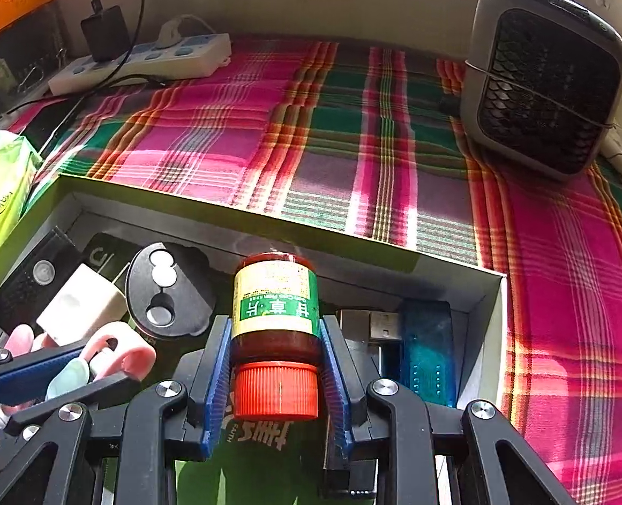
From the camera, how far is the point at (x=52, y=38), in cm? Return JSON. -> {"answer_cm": 35.5}
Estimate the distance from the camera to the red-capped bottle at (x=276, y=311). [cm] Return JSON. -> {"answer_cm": 10.3}
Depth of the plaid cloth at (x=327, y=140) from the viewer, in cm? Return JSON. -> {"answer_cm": 21.9}
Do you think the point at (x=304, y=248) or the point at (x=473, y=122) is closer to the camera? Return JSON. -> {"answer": "point at (x=304, y=248)"}
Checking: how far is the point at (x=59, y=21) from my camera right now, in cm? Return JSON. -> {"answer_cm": 34.4}
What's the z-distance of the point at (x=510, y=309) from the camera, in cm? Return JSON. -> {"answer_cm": 14.5}
